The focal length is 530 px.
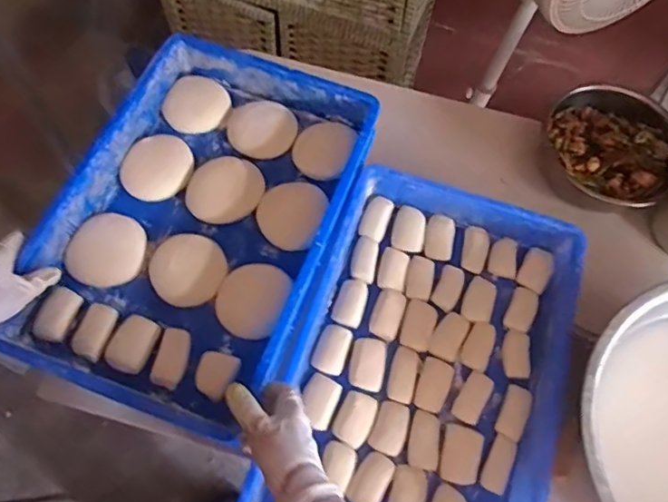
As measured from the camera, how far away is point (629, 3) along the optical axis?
827 millimetres

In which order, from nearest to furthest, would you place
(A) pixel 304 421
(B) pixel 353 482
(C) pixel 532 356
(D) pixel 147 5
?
1. (A) pixel 304 421
2. (B) pixel 353 482
3. (C) pixel 532 356
4. (D) pixel 147 5

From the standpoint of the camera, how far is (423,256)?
72.1cm

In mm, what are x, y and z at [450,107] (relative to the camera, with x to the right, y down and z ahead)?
(186, -228, 849)

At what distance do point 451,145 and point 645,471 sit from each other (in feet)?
1.698

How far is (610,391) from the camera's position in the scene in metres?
0.633

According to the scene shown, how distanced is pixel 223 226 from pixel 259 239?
51 mm

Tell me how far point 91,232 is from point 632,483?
0.690m

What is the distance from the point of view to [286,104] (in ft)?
2.488

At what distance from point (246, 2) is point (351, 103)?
1.905 feet

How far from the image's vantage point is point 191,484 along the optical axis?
51.56 inches

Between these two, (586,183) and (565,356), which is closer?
(565,356)

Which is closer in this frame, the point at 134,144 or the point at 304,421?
the point at 304,421

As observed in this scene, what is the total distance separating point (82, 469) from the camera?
1.312 meters

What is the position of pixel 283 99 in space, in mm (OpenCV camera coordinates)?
(-72, -213, 755)

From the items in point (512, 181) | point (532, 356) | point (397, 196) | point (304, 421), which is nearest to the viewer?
point (304, 421)

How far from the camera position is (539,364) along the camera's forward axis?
64.8 cm

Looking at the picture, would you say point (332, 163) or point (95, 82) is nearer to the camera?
point (332, 163)

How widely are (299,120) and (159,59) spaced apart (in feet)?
0.657

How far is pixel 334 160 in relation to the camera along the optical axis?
717 millimetres

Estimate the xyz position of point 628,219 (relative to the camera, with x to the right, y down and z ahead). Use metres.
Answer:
(0.421, -0.044, 0.750)

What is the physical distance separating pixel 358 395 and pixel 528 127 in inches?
19.30

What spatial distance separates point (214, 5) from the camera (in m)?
1.187
